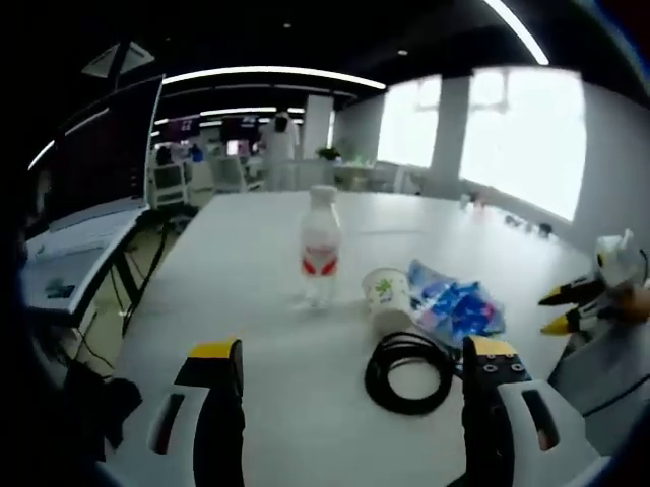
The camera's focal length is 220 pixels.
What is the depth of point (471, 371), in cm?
7.2
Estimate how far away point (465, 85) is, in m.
2.020
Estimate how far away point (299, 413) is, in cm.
16.6
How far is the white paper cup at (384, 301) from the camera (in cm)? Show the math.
Physical size ≈ 5.9 cm
Edges: (366, 304), (410, 297)
Size in pixels = √((410 − 366)² + (304 − 297)²) = 45 px
Distance = focal length × physical size / size in pixels = 220 × 5.9 / 45 = 28.8 cm
